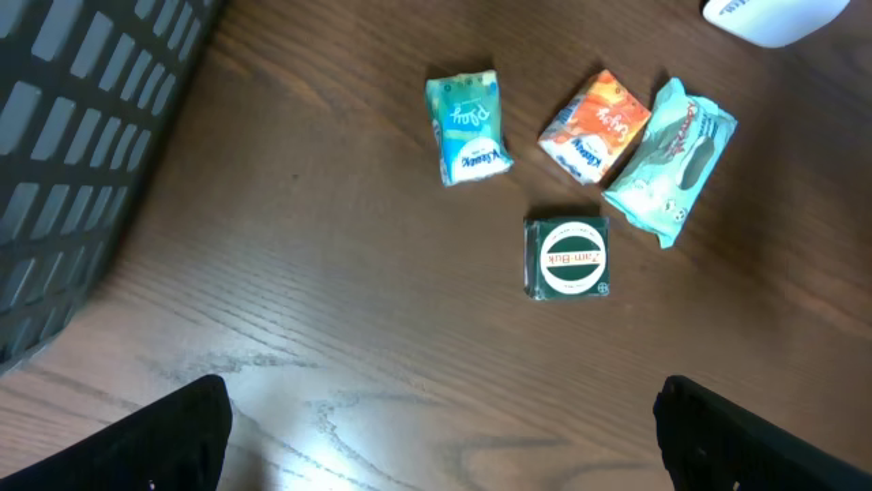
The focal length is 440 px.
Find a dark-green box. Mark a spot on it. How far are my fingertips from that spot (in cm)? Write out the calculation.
Where the fingertips would meet: pixel (435, 403), depth: about 9.5 cm
Dark-green box: pixel (567, 258), depth: about 34.1 cm
Ahead = object depth - fingertip depth = 34.1 - 9.5 = 24.6 cm
Right of the fingertips: about 9.9 cm
Down from the fingertips: about -2.4 cm
Straight-line distance = sqrt(ahead^2 + right^2 + down^2) = sqrt(24.6^2 + 9.9^2 + (-2.4)^2) = 26.6 cm
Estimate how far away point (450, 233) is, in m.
0.350
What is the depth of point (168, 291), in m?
0.315
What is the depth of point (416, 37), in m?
0.335
